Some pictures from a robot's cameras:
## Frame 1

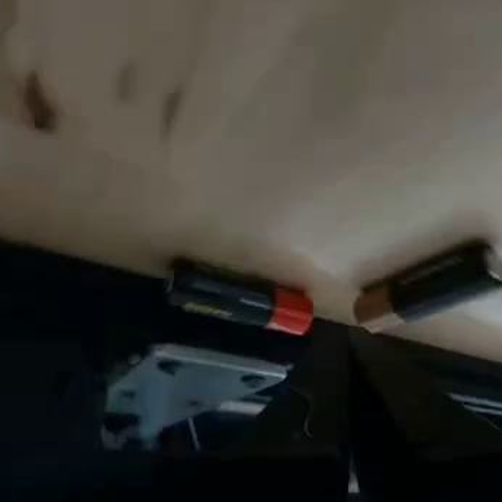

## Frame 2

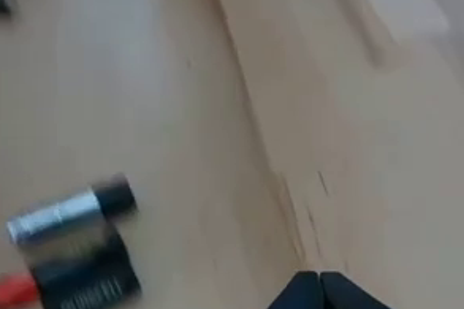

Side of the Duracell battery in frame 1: right.
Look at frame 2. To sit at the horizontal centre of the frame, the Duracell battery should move right.
